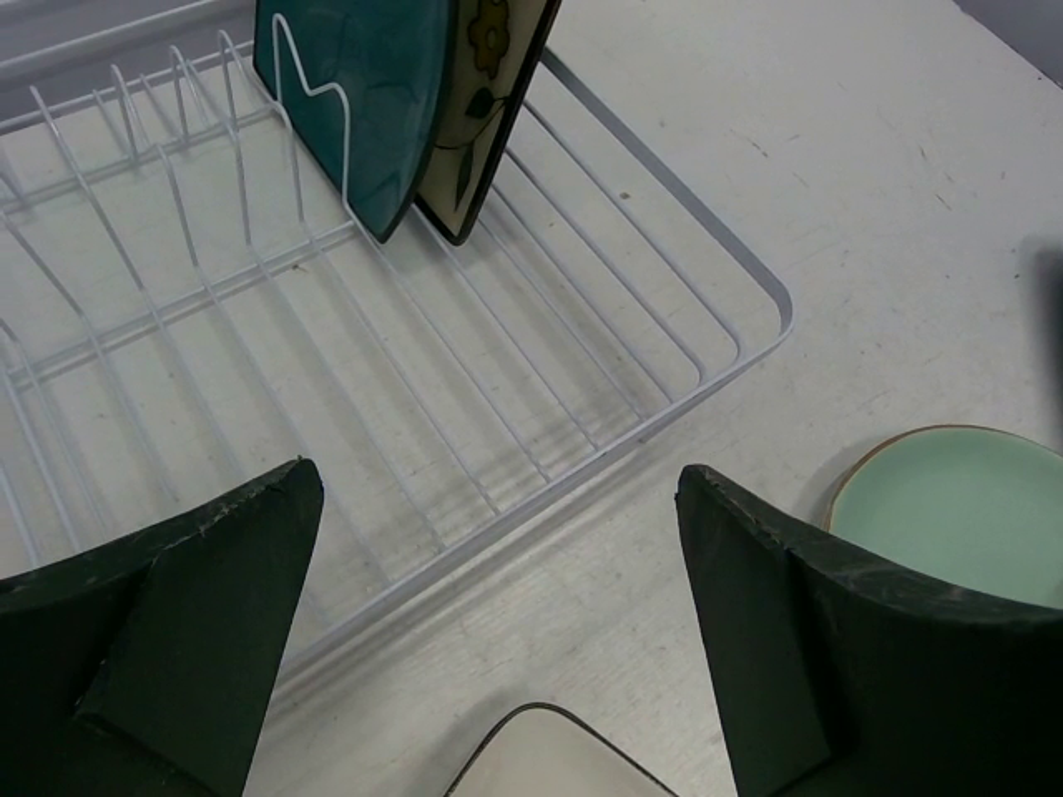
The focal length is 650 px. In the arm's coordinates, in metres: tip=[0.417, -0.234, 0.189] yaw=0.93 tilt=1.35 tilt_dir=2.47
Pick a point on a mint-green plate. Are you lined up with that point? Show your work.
Mint-green plate: pixel (957, 505)
Where the gripper would land if lowered straight down: (460, 605)
Gap right in the image ~ 0.269 m
Gap up in the image ~ 0.059 m
Image right, in the arm's axes = (cos(yaw), sin(yaw)) = (cos(0.93), sin(0.93)) = (0.598, 0.802)
Image up, in the arm's axes = (-sin(yaw), cos(yaw)) = (-0.802, 0.598)
Move = gap right * image right + gap up * image up = 0.269 * (0.598, 0.802) + 0.059 * (-0.802, 0.598) = (0.114, 0.251) m
Target = tip + move = (0.417, -0.234) + (0.114, 0.251) = (0.531, 0.017) m
Length of the move = sqrt(0.114**2 + 0.251**2) = 0.276 m
Lined up (within 0.02 m)? 0.276 >= 0.02, so no
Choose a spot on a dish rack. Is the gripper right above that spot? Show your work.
Dish rack: pixel (208, 327)
Where the gripper would land if lowered straight down: (460, 605)
Gap right in the image ~ -0.141 m
Gap up in the image ~ 0.138 m
Image right, in the arm's axes = (cos(yaw), sin(yaw)) = (cos(0.93), sin(0.93)) = (0.598, 0.802)
Image up, in the arm's axes = (-sin(yaw), cos(yaw)) = (-0.802, 0.598)
Move = gap right * image right + gap up * image up = -0.141 * (0.598, 0.802) + 0.138 * (-0.802, 0.598) = (-0.195, -0.031) m
Target = tip + move = (0.417, -0.234) + (-0.195, -0.031) = (0.222, -0.265) m
Length of the move = sqrt((-0.195)**2 + (-0.031)**2) = 0.197 m
Lined up (within 0.02 m)? 0.197 >= 0.02, so no
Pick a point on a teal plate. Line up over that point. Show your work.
Teal plate: pixel (386, 50)
Where the gripper would land if lowered straight down: (460, 605)
Gap right in the image ~ -0.050 m
Gap up in the image ~ 0.222 m
Image right, in the arm's axes = (cos(yaw), sin(yaw)) = (cos(0.93), sin(0.93)) = (0.598, 0.802)
Image up, in the arm's axes = (-sin(yaw), cos(yaw)) = (-0.802, 0.598)
Move = gap right * image right + gap up * image up = -0.050 * (0.598, 0.802) + 0.222 * (-0.802, 0.598) = (-0.208, 0.093) m
Target = tip + move = (0.417, -0.234) + (-0.208, 0.093) = (0.209, -0.141) m
Length of the move = sqrt((-0.208)**2 + 0.093**2) = 0.228 m
Lined up already (within 0.02 m)? 0.228 >= 0.02, so no
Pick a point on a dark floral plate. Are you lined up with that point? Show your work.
Dark floral plate: pixel (500, 34)
Where the gripper would land if lowered straight down: (460, 605)
Gap right in the image ~ 0.001 m
Gap up in the image ~ 0.230 m
Image right, in the arm's axes = (cos(yaw), sin(yaw)) = (cos(0.93), sin(0.93)) = (0.598, 0.802)
Image up, in the arm's axes = (-sin(yaw), cos(yaw)) = (-0.802, 0.598)
Move = gap right * image right + gap up * image up = 0.001 * (0.598, 0.802) + 0.230 * (-0.802, 0.598) = (-0.184, 0.138) m
Target = tip + move = (0.417, -0.234) + (-0.184, 0.138) = (0.233, -0.096) m
Length of the move = sqrt((-0.184)**2 + 0.138**2) = 0.230 m
Lined up (within 0.02 m)? 0.230 >= 0.02, so no
